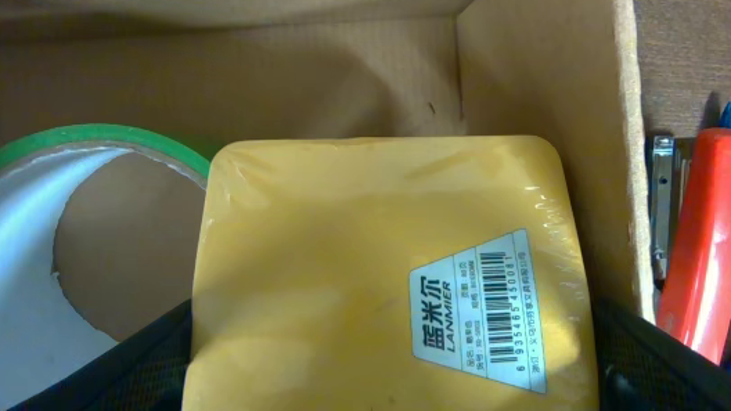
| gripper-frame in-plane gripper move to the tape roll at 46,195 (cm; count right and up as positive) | (-11, 0) |
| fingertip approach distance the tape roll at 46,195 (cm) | 5 |
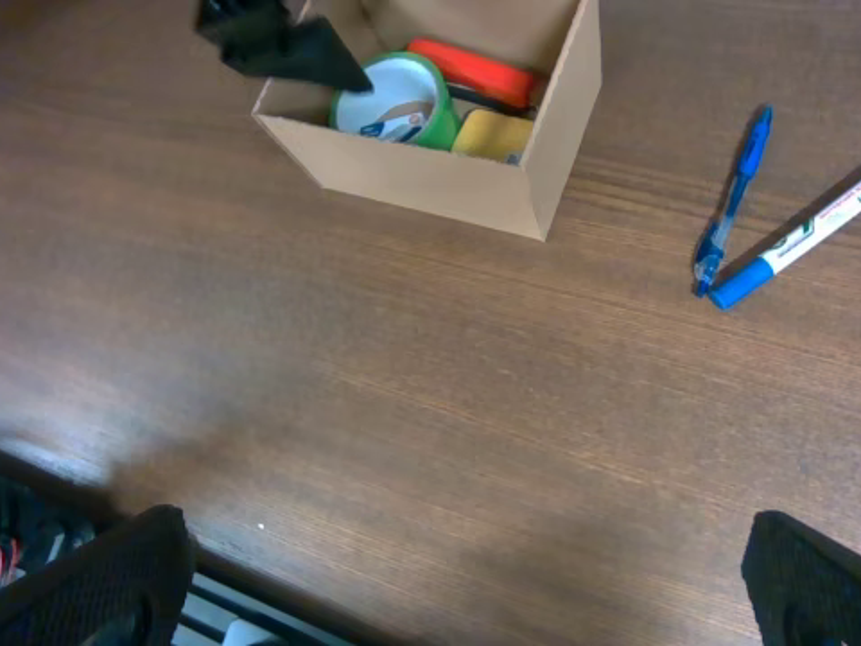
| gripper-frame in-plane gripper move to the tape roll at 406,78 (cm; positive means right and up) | (-5, 6) |
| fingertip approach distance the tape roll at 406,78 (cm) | 40 |
